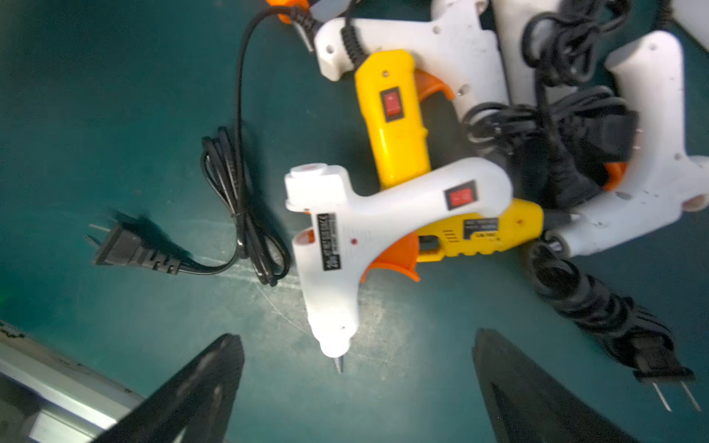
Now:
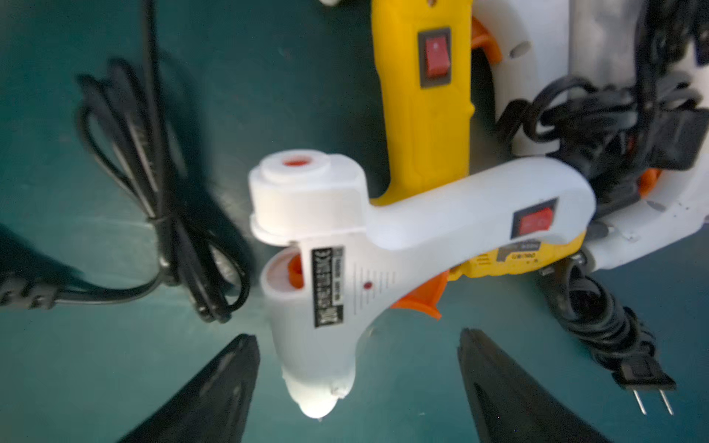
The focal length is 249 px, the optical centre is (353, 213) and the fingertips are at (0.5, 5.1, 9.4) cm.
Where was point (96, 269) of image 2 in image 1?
[200, 253]
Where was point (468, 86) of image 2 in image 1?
[418, 117]
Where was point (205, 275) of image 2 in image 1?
[263, 254]
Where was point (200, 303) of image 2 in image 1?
[260, 270]
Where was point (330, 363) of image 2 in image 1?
[337, 302]
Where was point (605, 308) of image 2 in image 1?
[577, 285]
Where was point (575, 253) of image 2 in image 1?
[549, 239]
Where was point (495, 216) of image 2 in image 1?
[431, 194]
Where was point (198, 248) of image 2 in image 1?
[259, 237]
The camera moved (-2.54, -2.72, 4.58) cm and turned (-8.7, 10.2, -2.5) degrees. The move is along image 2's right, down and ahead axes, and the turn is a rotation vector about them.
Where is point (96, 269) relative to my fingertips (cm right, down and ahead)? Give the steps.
Same point in image 1: (200, 253)
Lens distortion: small
With the camera's turn undone = (200, 253) rotated by (8.7, -10.2, 2.5) degrees = (132, 209)
Shift in y = 209 - 269 = -60 px
Pixels from centre = 209 - 213 = -4 px
Depth = (focal length * move down - pixels from centre * move ahead) / shift = (249 * (-2.72) - (-4) * 4.58) / (-60) = (-677.28 - (-18.32)) / (-60) = -658.96 / (-60) = 11.0 cm
Right of the camera = (x - centre x) * depth / focal length = (96 - 353) * 11.0 / 249 = -11.4 cm
Down from the camera = (y - centre y) * depth / focal length = (269 - 213) * 11.0 / 249 = 2.5 cm
From the fingertips = (right, down, depth) - fingertips = (-11.4, 2.5, 11.0) - (0.5, 5.1, 9.4) = (-11.9, -2.6, 1.6) cm
Is that point where the fingertips would close? no
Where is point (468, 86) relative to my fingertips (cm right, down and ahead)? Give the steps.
Same point in image 1: (418, 117)
Lens distortion: small
With the camera's turn undone = (418, 117) rotated by (8.7, -10.2, 2.5) degrees = (380, 77)
Shift in x = 380 - 468 = -88 px
Pixels from centre = 380 - 353 = 27 px
Depth = (focal length * move right - pixels from centre * move ahead) / shift = (249 * (-2.54) - 27 * 4.58) / (-88) = (-632.46 - 123.66) / (-88) = -756.12 / (-88) = 8.6 cm
Right of the camera ≈ 4.0 cm
Down from the camera ≈ -4.1 cm
From the fingertips = (right, down, depth) - fingertips = (4.0, -4.1, 8.6) - (0.5, 5.1, 9.4) = (3.5, -9.2, -0.8) cm
Is that point where the fingertips would close? no
